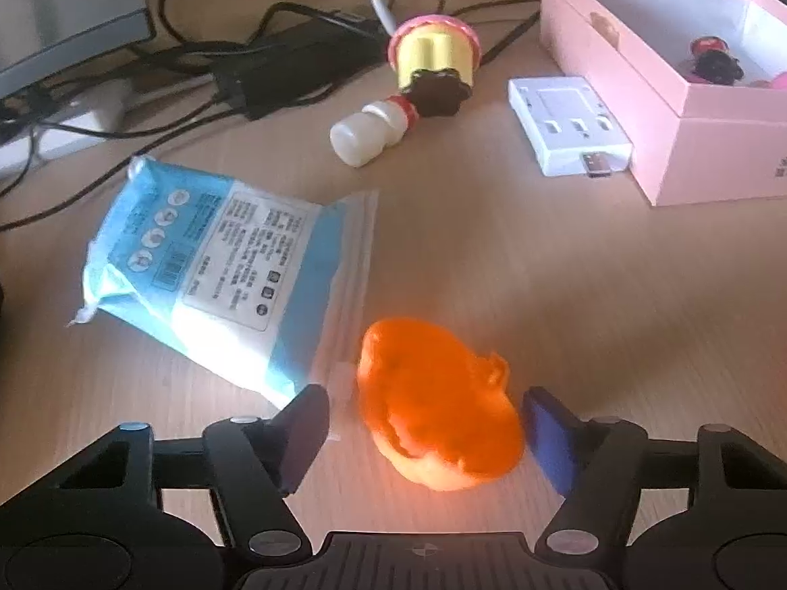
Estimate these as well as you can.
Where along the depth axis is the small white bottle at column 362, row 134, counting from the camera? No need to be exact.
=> Roughly 25 centimetres.
